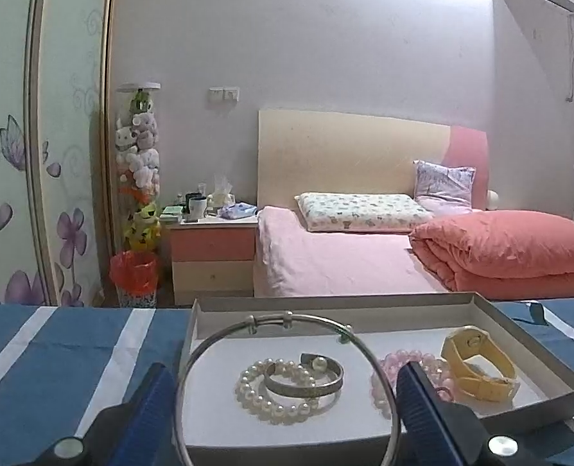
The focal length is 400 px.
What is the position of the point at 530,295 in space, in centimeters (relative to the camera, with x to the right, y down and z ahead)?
(87.1, 20.5, 120.8)

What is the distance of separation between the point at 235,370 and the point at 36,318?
262 mm

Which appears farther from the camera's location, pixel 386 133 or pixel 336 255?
pixel 386 133

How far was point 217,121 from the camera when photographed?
218.1 cm

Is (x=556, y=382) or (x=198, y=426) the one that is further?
(x=556, y=382)

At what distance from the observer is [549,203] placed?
101.72 inches

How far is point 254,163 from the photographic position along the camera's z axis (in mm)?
2266

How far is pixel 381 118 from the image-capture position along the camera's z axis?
2235 mm

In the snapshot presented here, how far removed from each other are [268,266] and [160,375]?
1.459 meters

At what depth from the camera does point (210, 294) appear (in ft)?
6.734

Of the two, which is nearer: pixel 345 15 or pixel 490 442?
pixel 490 442

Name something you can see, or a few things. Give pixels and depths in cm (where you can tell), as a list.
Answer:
- grey tray [308, 446]: 20.5 cm
- pink bead bracelet [443, 375]
- silver cuff [303, 382]: 31.3 cm
- yellow watch [478, 373]
- nightstand [211, 264]: 201.3 cm
- pearl bracelet [275, 398]

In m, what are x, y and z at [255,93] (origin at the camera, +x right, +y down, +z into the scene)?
(-0.181, -0.805, 2.168)

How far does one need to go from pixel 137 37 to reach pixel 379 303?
2.216m

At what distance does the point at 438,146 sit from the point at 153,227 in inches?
68.66

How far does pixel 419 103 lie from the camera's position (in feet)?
7.523

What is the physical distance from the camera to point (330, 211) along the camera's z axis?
1913 mm

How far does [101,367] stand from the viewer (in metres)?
0.319
